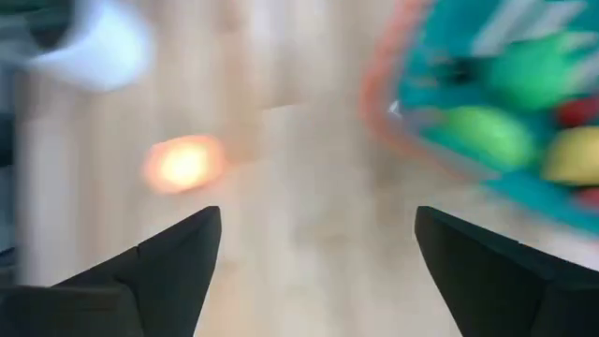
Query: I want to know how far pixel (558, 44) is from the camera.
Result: ~23.9 centimeters.
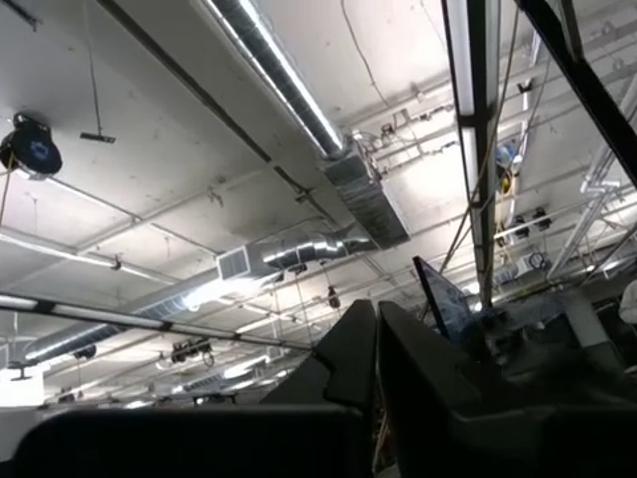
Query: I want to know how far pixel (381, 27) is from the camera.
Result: ~219.6 centimeters.
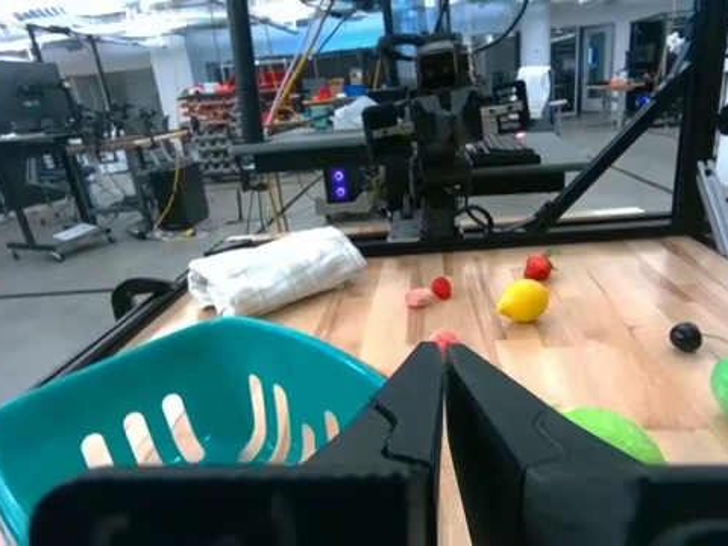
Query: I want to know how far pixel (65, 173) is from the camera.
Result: ~428.8 centimeters.
